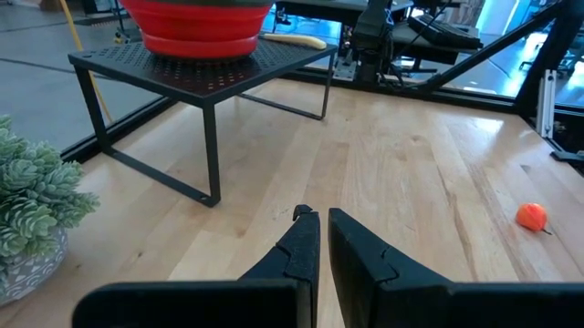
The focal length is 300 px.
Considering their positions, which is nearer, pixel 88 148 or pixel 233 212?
pixel 233 212

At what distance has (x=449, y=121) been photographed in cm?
62.1

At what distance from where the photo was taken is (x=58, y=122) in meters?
2.21

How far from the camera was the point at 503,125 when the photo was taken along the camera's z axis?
62.5cm

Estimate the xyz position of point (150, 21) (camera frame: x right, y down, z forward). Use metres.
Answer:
(-0.151, -0.153, 0.307)

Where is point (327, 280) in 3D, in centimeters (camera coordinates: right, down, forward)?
(3.1, 10.7, 27.8)

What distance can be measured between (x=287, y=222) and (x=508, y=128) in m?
0.56

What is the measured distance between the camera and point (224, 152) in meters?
0.45

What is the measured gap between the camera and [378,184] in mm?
412

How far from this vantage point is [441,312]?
38 millimetres

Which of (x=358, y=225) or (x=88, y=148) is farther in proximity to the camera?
(x=88, y=148)

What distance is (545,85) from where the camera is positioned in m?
0.62

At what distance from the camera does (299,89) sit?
712 millimetres

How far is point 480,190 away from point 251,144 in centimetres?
34.8

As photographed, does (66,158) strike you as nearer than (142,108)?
Yes

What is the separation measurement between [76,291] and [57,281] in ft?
0.07

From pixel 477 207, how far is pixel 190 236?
36.0cm
